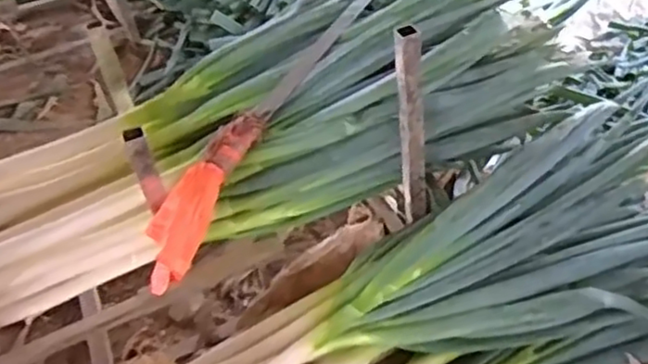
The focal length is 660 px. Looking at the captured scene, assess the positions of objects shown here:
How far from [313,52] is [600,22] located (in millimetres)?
917

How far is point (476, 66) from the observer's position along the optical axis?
96.1 centimetres

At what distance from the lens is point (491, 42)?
3.011ft

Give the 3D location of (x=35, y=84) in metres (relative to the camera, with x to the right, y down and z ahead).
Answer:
(-0.662, -0.230, 1.632)

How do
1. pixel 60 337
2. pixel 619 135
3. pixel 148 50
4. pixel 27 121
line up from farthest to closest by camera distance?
pixel 148 50 > pixel 27 121 > pixel 619 135 > pixel 60 337

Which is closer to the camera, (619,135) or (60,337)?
(60,337)

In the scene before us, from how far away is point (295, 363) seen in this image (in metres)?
0.900

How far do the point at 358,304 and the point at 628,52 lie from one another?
0.962 metres

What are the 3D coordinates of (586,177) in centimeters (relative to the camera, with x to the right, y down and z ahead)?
(39.6, -0.6, 95.9)

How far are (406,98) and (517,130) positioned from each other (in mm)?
263

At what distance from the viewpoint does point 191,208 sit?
0.825 meters

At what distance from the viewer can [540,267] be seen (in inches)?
36.24

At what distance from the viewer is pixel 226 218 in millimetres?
941

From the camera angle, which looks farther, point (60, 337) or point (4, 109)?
point (4, 109)

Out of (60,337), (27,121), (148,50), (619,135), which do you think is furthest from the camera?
(148,50)

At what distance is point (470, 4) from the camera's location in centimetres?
96.6

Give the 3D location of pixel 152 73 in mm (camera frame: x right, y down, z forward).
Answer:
(-402, -260, 1631)

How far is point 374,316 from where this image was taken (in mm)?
912

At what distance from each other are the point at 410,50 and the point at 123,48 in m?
1.167

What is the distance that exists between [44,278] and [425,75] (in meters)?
0.550

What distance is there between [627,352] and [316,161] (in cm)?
56.3

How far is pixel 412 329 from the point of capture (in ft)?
2.992
